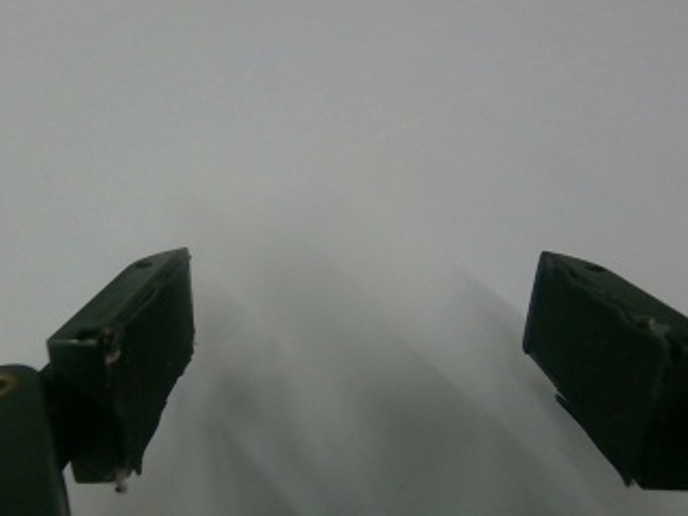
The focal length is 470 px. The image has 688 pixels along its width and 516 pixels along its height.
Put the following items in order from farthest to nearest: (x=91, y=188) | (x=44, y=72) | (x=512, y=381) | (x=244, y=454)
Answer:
(x=44, y=72) > (x=91, y=188) > (x=512, y=381) > (x=244, y=454)

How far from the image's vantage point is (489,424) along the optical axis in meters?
0.120

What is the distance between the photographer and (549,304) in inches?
3.68

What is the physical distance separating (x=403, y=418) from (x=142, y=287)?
2.89 inches

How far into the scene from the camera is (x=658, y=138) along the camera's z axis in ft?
0.660

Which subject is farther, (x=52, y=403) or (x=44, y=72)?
(x=44, y=72)

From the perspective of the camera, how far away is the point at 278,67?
0.199 meters

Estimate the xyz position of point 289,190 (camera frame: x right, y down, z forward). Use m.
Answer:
(-0.019, -0.023, 0.157)

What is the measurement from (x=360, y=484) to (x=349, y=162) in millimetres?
107

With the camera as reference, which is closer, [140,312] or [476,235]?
[140,312]

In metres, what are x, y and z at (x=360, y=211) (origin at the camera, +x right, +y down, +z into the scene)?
(0.005, -0.015, 0.156)

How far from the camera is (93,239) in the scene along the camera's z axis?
0.445ft

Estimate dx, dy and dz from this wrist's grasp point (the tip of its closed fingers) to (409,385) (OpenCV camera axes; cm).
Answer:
(1.6, 2.7, 1.0)

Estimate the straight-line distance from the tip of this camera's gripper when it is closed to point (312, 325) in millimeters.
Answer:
23

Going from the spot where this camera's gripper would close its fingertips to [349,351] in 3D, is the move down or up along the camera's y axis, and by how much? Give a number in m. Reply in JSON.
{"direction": "down", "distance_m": 0.019}

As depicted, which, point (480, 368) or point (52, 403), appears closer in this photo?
point (52, 403)

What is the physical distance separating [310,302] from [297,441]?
0.039 metres

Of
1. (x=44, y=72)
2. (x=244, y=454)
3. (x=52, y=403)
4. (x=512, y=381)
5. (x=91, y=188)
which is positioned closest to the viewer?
(x=52, y=403)

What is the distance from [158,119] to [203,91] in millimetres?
24

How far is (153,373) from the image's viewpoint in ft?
0.244

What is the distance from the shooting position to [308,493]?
0.342 feet

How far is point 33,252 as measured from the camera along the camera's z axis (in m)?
0.130

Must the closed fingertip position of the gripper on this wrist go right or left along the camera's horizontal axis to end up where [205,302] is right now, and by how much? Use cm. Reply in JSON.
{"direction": "left", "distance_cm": 4.0}

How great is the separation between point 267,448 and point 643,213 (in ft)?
0.500

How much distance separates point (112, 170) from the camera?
153 millimetres

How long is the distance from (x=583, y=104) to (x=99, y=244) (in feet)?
0.663

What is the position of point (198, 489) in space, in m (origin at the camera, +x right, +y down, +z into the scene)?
(-0.032, 0.051, 0.101)
